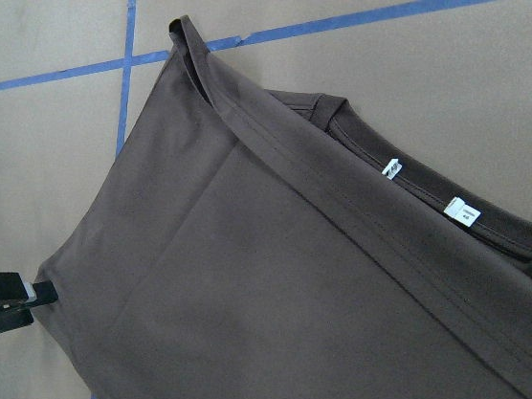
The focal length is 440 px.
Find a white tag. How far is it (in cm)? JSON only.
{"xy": [456, 210], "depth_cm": 29.5}
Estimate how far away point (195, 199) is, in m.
0.390
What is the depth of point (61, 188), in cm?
47.5
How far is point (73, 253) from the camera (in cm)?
45.6
